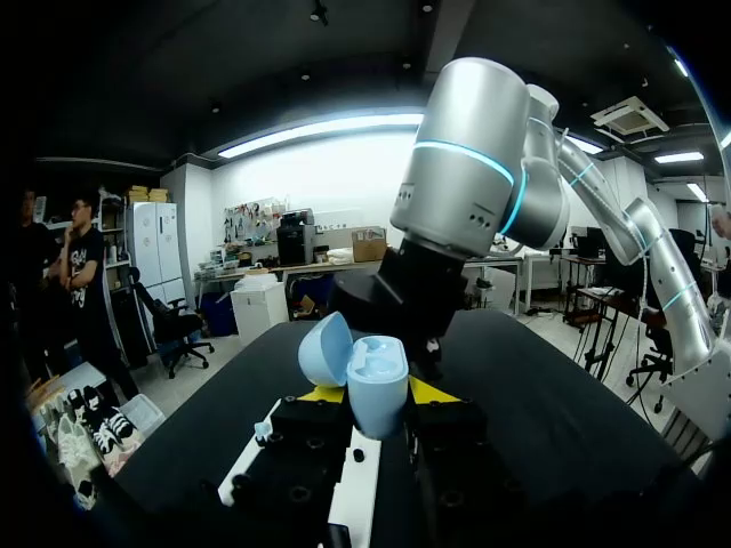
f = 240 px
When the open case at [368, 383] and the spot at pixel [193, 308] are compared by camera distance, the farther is the spot at pixel [193, 308].
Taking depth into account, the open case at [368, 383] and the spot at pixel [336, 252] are 260 centimeters apart.
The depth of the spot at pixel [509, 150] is 15 centimeters.
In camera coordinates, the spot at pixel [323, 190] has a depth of 296 centimeters.
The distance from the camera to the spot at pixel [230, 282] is 299 centimeters.
